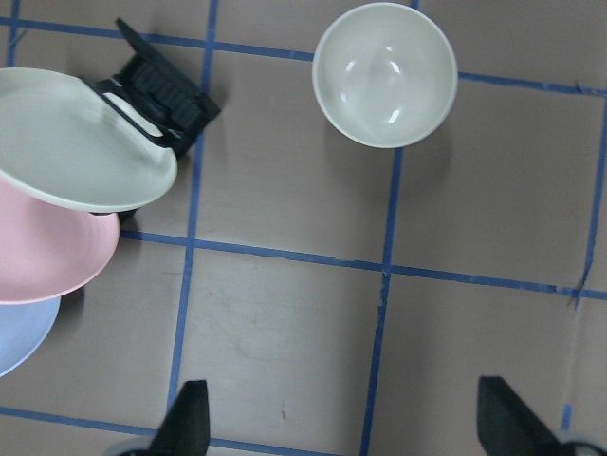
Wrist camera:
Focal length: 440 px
Query: What's the depth to the point at (419,221)?
Result: Its depth is about 0.533 m.
Query: The point at (384,307) from the point at (326,124), distance?
Result: Straight line: 0.232 m.
Query: Could you estimate how far the point at (326,124) is from the camera?
Result: Depth: 0.531 m.
Query: Tell me the distance from the camera to the point at (384,307).
Result: 0.536 m or so.
Query: At what distance from the camera does the point at (283,290) appear?
Result: Somewhere near 0.536 m.
Query: Along the viewing direction, how far away is the point at (69,244)?
Result: The point at (69,244) sits about 0.486 m away.
Query: Tell me how far into the scene the point at (75,410) sits, measured from the camera.
Result: About 0.540 m from the camera.
Query: The point at (231,43) is how far from the camera?
Result: Its depth is about 0.529 m.
